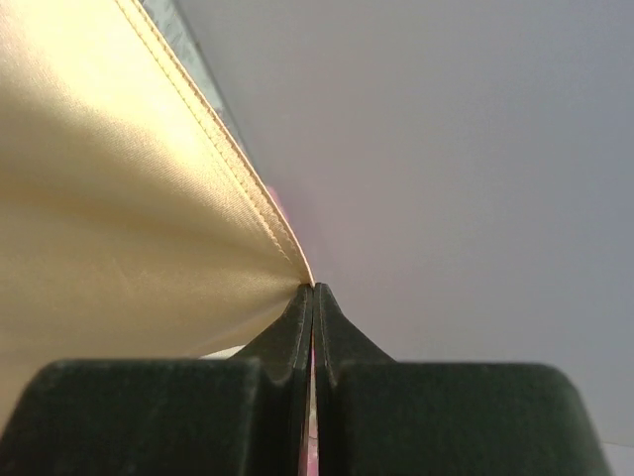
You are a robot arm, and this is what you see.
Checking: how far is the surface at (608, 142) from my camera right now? 15.9 in, roughly.
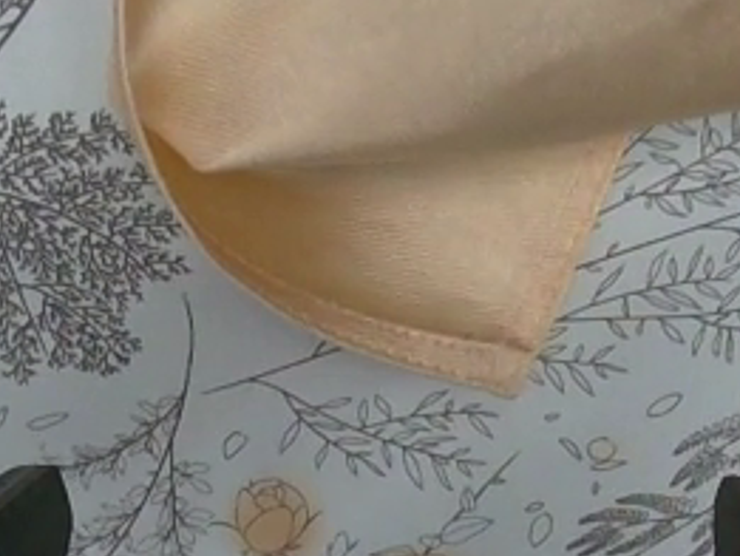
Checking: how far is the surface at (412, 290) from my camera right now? 8.1 in, roughly.
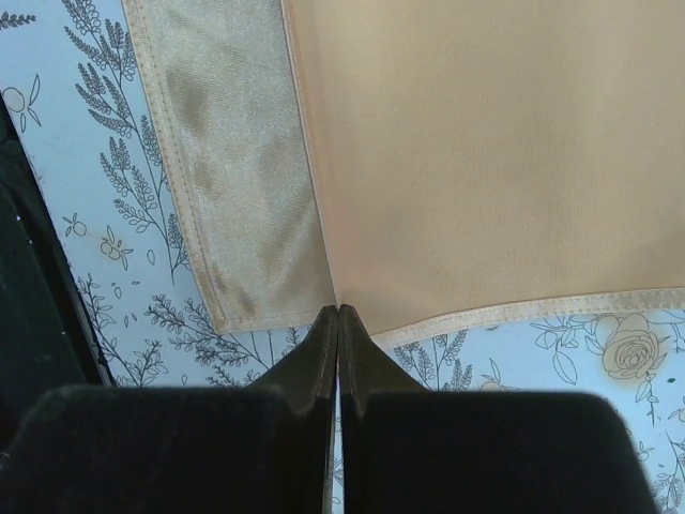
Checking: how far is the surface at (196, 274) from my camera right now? 7.1 in, roughly.
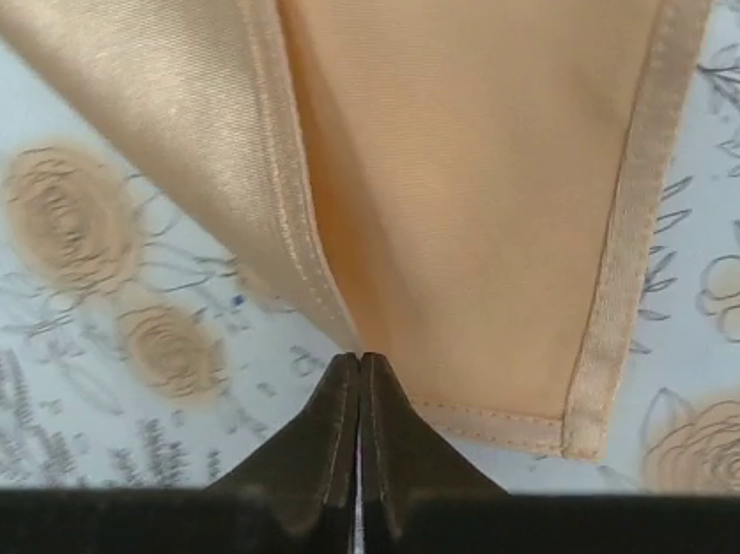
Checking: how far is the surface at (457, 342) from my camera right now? 6.2 in, roughly.
